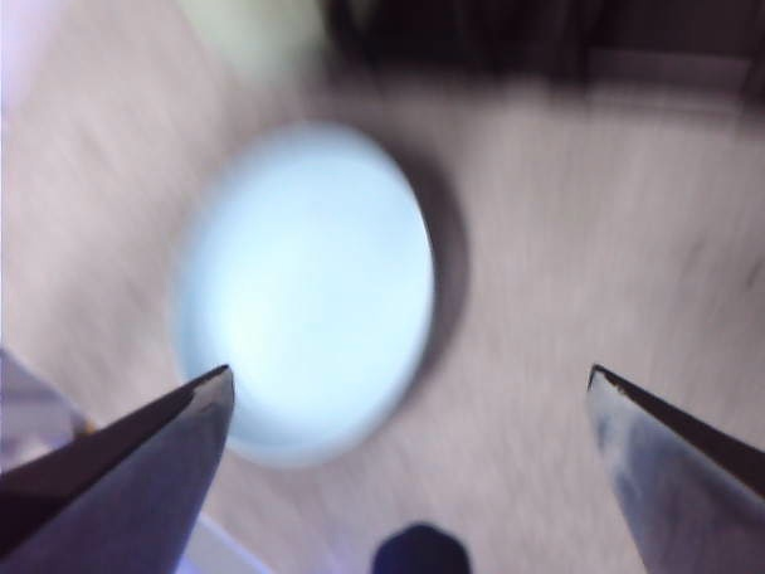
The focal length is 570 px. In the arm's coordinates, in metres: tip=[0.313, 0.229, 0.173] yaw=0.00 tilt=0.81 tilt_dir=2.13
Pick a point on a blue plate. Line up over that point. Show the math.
Blue plate: at (306, 291)
Going straight down, the gripper lands at: (578, 412)
Offset right in the image ≈ -0.172 m
Offset up in the image ≈ 0.079 m
Image right, in the arm's axes = (cos(yaw), sin(yaw)) = (cos(0.00), sin(0.00)) = (1.000, 0.000)
Image up, in the arm's axes = (-sin(yaw), cos(yaw)) = (0.000, 1.000)
Move = offset right * image right + offset up * image up = -0.172 * (1.000, 0.000) + 0.079 * (0.000, 1.000) = (-0.172, 0.079) m
Goal = tip + move = (0.313, 0.229) + (-0.172, 0.079) = (0.141, 0.308) m
Distance to move = sqrt((-0.172)^2 + 0.079^2) = 0.189 m
Lined up to begin with (within 0.02 m)? 0.189 >= 0.02, so no
